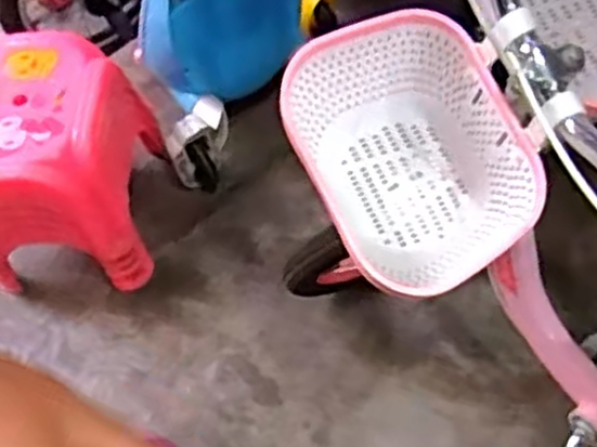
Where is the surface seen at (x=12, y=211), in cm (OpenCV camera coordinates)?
(-37.0, -1.5, 106.7)

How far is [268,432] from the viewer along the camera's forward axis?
1.088m

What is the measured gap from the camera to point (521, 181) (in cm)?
69.8

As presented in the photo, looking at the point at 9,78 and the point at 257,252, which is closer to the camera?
the point at 9,78

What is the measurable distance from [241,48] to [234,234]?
11.19 inches

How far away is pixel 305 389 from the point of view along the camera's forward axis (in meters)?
1.110

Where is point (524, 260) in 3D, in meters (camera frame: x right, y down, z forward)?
(0.239, 0.039, 0.835)

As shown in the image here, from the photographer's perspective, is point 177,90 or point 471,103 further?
point 177,90

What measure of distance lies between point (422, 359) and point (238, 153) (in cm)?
46.9

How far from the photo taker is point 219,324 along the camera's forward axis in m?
1.183

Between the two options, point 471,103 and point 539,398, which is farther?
point 539,398

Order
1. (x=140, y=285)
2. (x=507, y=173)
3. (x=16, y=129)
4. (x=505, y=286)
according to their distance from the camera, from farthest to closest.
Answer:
(x=140, y=285), (x=16, y=129), (x=505, y=286), (x=507, y=173)

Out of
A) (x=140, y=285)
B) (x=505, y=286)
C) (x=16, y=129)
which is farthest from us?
(x=140, y=285)

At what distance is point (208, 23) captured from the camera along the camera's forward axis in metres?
1.187

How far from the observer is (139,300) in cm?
122.3

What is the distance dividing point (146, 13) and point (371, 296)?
501mm

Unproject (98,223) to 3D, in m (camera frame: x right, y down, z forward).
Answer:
(-0.265, 0.001, 1.083)

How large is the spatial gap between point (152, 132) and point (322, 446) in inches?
21.77

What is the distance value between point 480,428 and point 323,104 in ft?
1.705

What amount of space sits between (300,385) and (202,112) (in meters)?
0.444

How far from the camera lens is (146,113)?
49.40 inches

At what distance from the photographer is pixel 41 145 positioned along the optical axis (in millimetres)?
1033

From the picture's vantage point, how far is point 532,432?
1.052 metres
